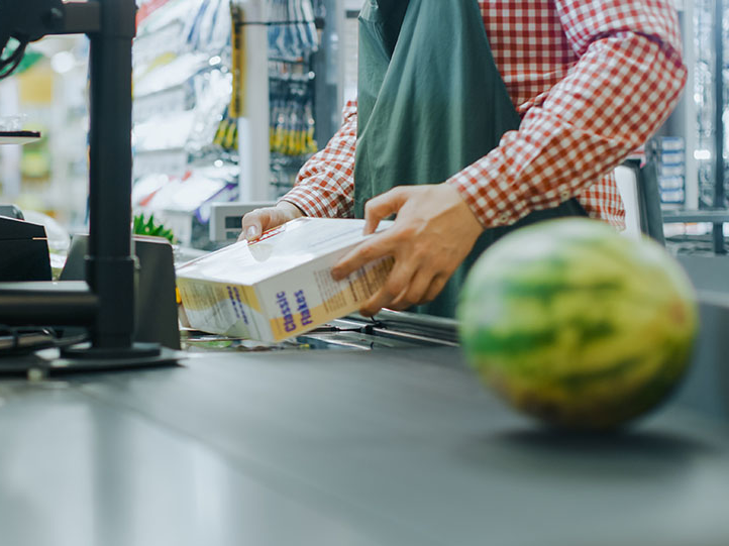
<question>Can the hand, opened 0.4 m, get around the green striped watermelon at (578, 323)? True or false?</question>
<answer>true</answer>
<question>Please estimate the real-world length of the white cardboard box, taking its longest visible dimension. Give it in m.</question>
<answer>~0.27 m</answer>
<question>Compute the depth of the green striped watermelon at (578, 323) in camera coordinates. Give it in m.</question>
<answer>~1.32 m</answer>
